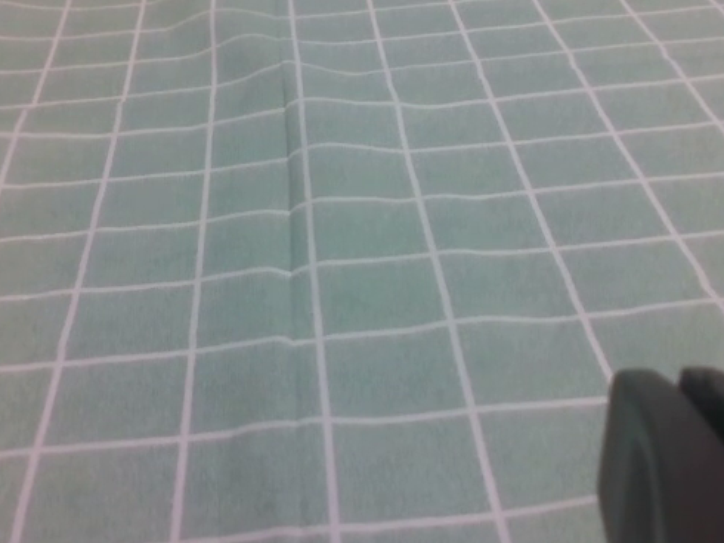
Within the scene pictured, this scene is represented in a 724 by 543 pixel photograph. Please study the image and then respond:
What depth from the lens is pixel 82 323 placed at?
33.4 cm

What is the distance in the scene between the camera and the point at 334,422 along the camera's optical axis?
0.957 feet

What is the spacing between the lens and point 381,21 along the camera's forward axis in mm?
518

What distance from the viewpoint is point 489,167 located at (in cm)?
40.1

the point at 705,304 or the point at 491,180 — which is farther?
the point at 491,180

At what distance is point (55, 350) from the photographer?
0.325 m

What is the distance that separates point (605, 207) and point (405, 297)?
9.9cm

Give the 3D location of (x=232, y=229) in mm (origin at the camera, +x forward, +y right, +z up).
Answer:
(375, -55, 18)

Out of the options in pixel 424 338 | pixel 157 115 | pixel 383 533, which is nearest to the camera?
pixel 383 533

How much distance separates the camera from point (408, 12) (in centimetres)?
52.6

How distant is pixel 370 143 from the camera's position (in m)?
0.419

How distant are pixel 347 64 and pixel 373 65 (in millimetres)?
14

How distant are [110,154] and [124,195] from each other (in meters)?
0.038

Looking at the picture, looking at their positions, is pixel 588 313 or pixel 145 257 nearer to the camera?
pixel 588 313

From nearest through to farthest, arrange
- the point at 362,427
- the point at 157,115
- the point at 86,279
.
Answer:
the point at 362,427
the point at 86,279
the point at 157,115

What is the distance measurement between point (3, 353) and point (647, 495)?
0.910ft

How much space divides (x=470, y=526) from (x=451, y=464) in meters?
0.022

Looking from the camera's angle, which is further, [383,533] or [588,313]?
[588,313]

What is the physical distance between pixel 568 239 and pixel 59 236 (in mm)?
211

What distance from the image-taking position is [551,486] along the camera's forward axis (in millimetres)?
271

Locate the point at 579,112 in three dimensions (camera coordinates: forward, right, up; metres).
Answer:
(0.434, 0.104, 0.076)

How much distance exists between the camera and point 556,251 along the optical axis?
355 mm

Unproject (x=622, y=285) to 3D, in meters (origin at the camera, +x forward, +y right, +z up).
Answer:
(0.338, 0.097, -0.005)
